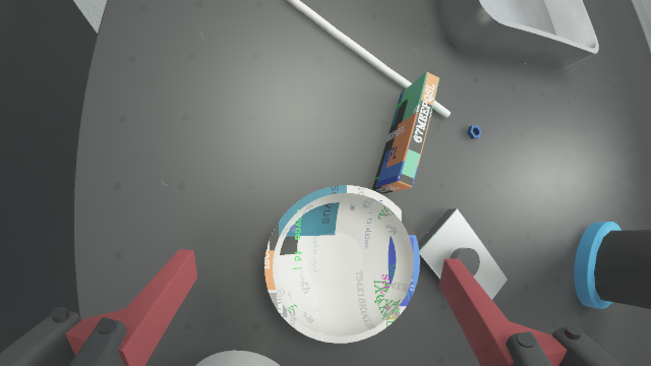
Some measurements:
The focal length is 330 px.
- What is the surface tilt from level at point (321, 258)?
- 0 degrees
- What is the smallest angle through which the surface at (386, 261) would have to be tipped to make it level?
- 37 degrees
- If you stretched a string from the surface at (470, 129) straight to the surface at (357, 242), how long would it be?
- 4.8 inches
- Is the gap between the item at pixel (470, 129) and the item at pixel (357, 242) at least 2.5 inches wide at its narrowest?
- Yes
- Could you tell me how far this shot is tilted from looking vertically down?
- 14 degrees
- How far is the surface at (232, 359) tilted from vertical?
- 6 degrees
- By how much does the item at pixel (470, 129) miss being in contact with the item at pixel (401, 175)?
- 2.0 inches
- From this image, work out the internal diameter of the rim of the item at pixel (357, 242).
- 3.2 inches
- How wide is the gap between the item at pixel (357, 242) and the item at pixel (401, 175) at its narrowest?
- 0.3 inches
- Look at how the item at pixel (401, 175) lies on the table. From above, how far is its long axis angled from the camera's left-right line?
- 71 degrees
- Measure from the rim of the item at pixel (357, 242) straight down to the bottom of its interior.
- 1.1 inches
